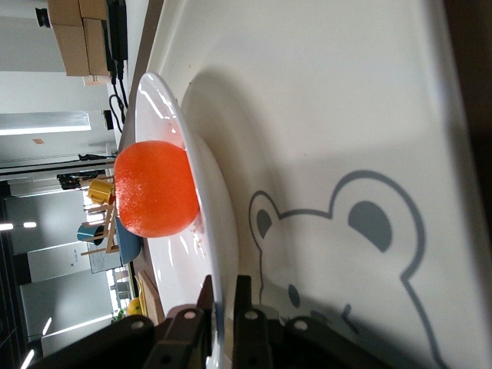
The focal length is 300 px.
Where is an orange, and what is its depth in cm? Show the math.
Pixel: (156, 194)
Opposite edges: (144, 141), (163, 235)
Apparent size = √((163 - 144)² + (235 - 141)²) = 96 px
True size ≈ 6.5 cm
Distance from the camera = focal length × true size / apparent size = 300 × 6.5 / 96 = 20.3 cm
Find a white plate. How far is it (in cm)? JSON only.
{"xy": [185, 269], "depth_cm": 28.2}
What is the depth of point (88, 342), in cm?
10.0
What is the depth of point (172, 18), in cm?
23.7
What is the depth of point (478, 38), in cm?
6.5
